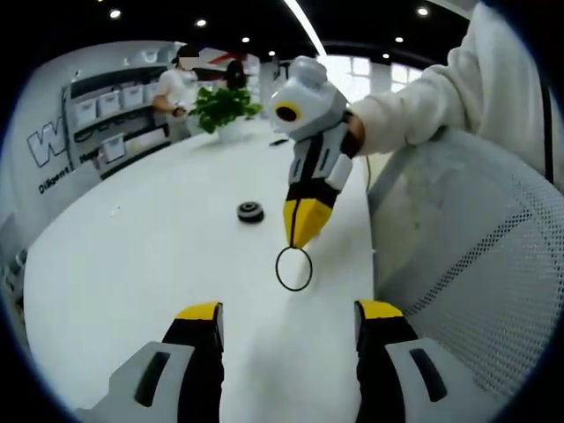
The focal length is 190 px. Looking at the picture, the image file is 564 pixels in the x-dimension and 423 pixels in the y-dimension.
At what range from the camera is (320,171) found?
6.82 inches

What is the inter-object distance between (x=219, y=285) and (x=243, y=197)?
8.14 inches

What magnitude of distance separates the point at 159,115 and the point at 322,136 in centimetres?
314.4

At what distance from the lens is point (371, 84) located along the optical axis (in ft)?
12.903

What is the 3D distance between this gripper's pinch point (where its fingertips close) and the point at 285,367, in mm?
69

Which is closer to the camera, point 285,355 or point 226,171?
point 285,355

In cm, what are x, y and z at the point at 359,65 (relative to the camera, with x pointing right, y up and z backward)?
(206.6, 426.7, -371.9)

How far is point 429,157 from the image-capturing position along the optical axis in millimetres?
223

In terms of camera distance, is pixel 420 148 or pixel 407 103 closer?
pixel 407 103

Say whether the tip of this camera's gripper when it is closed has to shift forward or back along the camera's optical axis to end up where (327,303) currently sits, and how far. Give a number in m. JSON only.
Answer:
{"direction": "forward", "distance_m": 0.060}

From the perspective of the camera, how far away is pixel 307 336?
0.480 feet

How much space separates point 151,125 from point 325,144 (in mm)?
3084

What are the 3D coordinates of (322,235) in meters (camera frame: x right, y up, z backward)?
(0.050, -0.027, -0.264)

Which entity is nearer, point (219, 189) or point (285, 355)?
point (285, 355)

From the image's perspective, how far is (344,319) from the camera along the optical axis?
6.22 inches

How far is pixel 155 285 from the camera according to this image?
0.185 meters

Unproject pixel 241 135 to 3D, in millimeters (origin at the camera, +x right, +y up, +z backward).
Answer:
(-233, 415, -874)

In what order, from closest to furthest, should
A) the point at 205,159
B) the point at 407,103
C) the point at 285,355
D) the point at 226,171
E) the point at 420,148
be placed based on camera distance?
the point at 285,355, the point at 407,103, the point at 420,148, the point at 226,171, the point at 205,159

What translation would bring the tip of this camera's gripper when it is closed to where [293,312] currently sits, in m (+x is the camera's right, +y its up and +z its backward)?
(0.003, -0.036, -0.053)

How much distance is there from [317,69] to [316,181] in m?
0.117

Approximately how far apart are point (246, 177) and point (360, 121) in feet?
1.053

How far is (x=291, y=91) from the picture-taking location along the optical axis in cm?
15.2

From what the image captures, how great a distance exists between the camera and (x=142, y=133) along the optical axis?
1.952m

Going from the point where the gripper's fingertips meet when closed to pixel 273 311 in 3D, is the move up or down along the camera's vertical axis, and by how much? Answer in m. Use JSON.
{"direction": "down", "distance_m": 0.035}

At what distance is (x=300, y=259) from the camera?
0.228m

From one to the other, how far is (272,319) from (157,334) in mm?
128

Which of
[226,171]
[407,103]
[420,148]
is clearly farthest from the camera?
[226,171]
